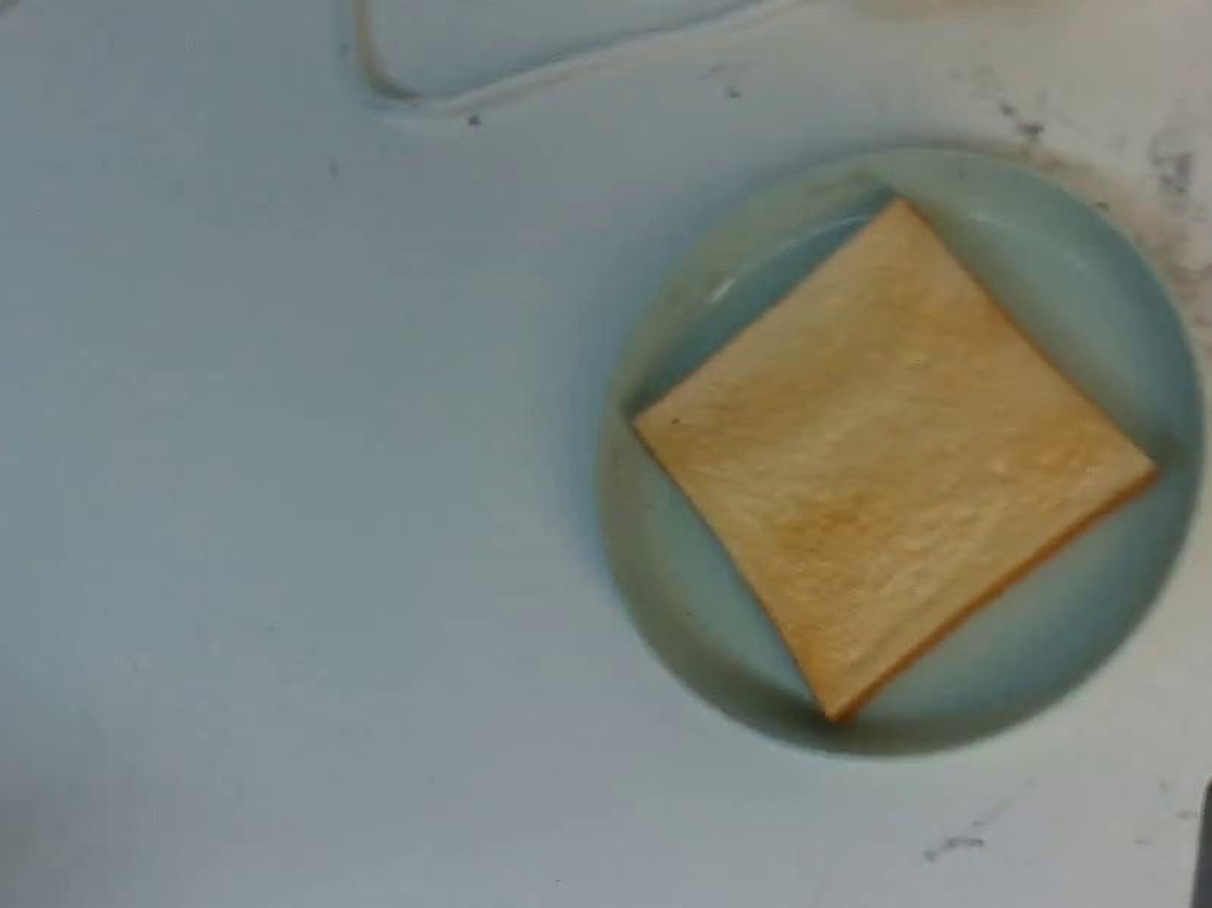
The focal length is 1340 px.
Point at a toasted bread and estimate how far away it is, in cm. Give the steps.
Pixel: (879, 440)
Edge pixels: (736, 565), (1026, 337)
Span in pixels = sqrt((1026 - 736)**2 + (565 - 337)**2) = 369 px
Physical span ~ 10.2 cm
Distance = focal length * physical span / span in pixels = 1340 * 10.2 / 369 = 37.0 cm
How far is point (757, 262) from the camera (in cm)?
44.3
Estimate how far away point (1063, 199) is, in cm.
39.4
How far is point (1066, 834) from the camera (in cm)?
36.7
